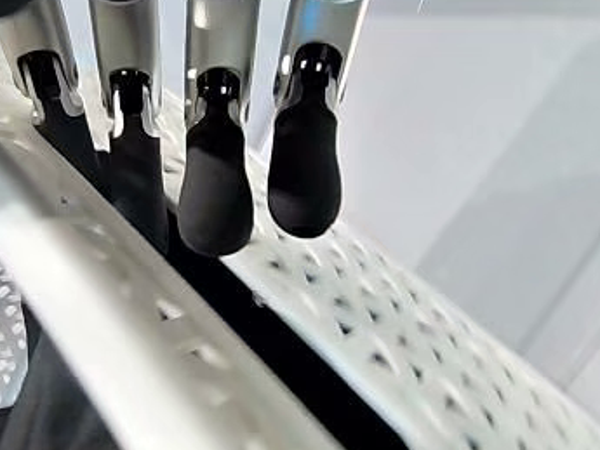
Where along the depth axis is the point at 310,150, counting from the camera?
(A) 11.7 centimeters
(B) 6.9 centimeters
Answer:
A
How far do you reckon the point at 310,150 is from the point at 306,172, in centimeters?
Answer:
0.6 centimeters
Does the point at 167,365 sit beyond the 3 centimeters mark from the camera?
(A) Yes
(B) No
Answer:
A
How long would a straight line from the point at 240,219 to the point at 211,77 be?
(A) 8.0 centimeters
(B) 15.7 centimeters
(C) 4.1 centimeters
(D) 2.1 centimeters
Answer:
C
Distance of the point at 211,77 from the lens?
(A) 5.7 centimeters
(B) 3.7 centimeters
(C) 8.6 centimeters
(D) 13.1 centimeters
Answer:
D
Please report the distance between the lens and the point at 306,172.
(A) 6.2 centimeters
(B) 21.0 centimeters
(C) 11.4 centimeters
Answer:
C
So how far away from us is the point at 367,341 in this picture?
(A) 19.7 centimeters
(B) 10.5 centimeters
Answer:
B
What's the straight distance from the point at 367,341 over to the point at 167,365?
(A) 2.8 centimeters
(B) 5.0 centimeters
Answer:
B
